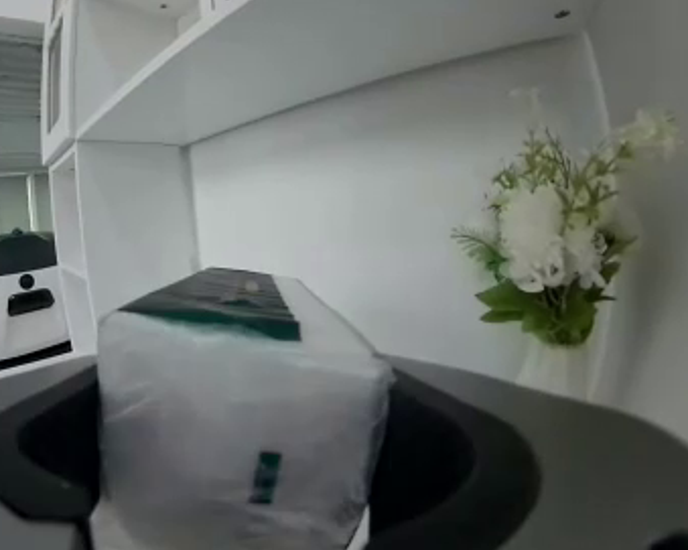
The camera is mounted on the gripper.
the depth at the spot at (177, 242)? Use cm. Close to 57.4 cm.
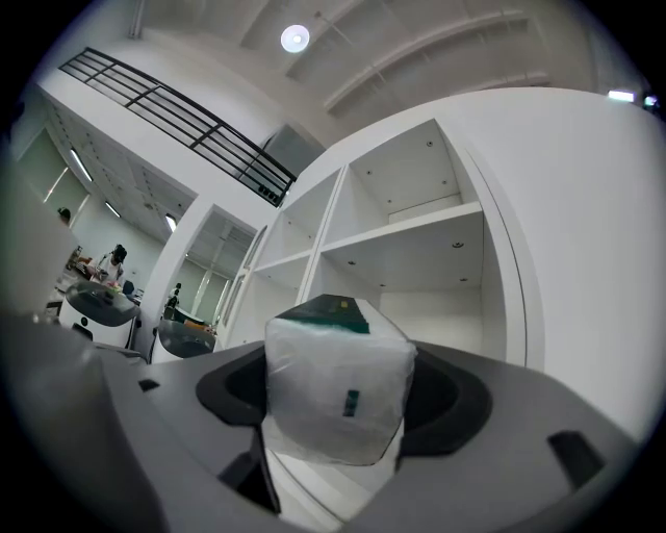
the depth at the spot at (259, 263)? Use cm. Close to 60.3 cm.
